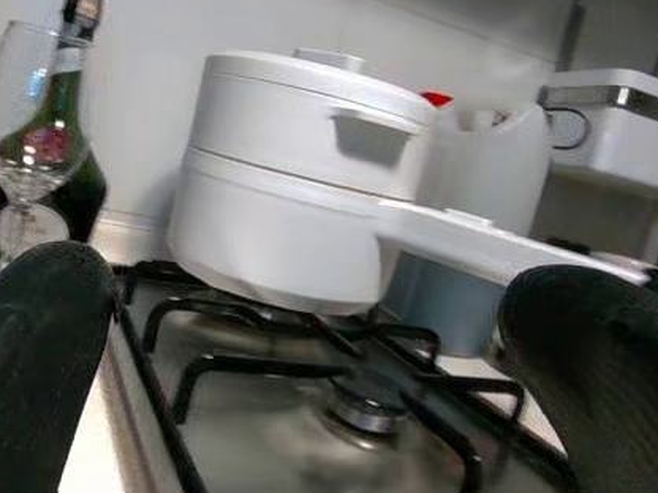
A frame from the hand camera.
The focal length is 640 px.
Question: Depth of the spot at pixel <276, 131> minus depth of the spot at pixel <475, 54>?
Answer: -14.3 inches

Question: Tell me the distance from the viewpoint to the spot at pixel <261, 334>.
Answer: 19.7 inches

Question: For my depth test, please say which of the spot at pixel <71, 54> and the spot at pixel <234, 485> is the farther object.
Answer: The spot at pixel <71, 54>

